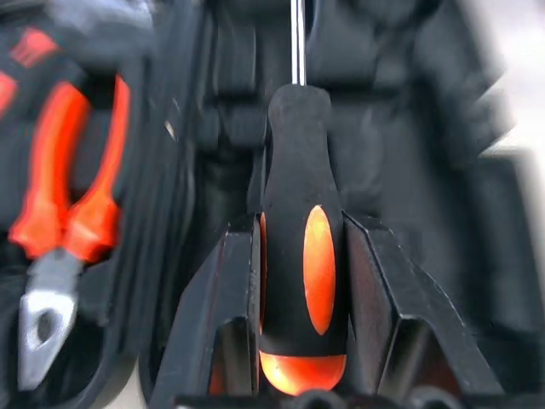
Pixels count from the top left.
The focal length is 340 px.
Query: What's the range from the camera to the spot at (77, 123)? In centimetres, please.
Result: Maybe 16.3 centimeters.
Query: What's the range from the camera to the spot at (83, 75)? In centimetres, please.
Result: Maybe 17.0 centimeters.
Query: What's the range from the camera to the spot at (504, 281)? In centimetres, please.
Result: Maybe 11.4 centimeters.
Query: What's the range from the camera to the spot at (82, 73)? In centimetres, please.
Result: Maybe 17.0 centimeters.
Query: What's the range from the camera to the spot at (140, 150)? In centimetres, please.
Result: Maybe 14.3 centimeters.
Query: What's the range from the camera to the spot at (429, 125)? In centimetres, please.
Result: Maybe 14.4 centimeters.
